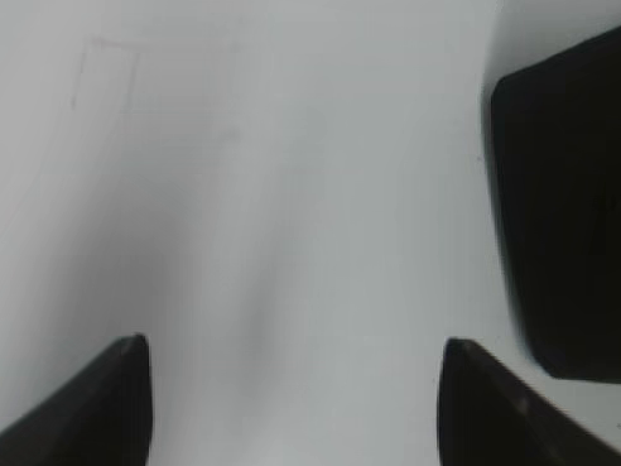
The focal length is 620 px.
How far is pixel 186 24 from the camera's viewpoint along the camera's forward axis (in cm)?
30.5

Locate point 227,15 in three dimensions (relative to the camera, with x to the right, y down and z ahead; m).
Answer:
(-0.041, -0.109, 0.308)

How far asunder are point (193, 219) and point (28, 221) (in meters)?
0.08

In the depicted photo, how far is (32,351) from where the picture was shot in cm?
27.9

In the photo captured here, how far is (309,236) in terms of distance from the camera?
0.979 feet

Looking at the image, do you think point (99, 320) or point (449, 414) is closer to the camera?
point (449, 414)

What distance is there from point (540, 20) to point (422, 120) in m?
0.08

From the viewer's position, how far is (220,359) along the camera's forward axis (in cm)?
28.9

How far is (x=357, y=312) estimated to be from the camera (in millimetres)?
296

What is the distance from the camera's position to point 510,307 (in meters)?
0.31

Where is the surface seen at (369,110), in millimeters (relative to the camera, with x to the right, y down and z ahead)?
(29, -61, 309)

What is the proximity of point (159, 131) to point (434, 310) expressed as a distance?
158 mm

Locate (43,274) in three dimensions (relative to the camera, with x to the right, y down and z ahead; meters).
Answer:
(-0.123, 0.019, 0.283)

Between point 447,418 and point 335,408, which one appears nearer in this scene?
point 447,418

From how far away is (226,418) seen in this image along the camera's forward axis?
0.29 metres

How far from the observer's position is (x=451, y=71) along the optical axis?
12.43 inches

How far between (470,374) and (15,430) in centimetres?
6.9

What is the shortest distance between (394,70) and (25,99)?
0.594 ft

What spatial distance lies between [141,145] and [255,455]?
0.15 meters

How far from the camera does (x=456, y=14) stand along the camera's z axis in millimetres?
320

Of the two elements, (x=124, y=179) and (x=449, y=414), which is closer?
(x=449, y=414)
